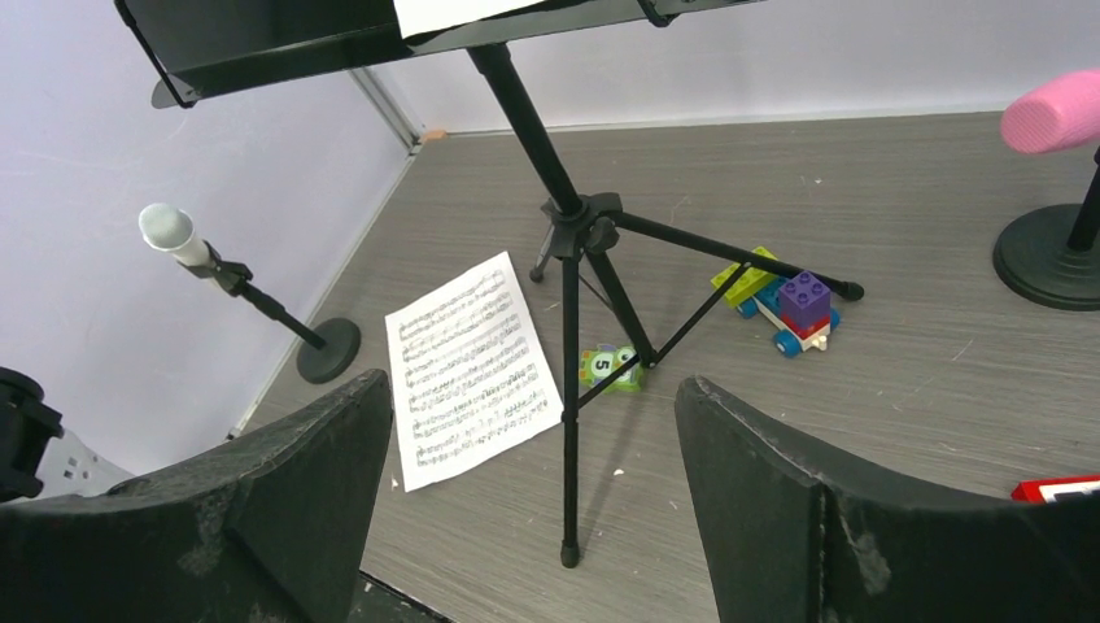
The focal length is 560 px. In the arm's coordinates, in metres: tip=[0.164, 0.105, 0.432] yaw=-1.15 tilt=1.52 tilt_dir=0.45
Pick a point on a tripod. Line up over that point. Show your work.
Tripod: pixel (585, 217)
Spot straight below the gripper: (737, 620)
Offset right in the image ≈ -0.031 m
Offset up in the image ≈ 0.239 m
Image right, in the arm's axes = (cos(yaw), sin(yaw)) = (cos(-1.15), sin(-1.15)) = (0.408, -0.913)
Image up, in the arm's axes = (-sin(yaw), cos(yaw)) = (0.913, 0.408)
Move = offset right × image right + offset up × image up = -0.031 × (0.408, -0.913) + 0.239 × (0.913, 0.408) = (0.206, 0.126) m
Target = tip + move = (0.164, 0.105) + (0.206, 0.126) = (0.370, 0.231) m
Distance to move = √(0.206² + 0.126²) = 0.241 m
Lined up to begin with (within 0.02 m)? 0.241 ≥ 0.02, so no
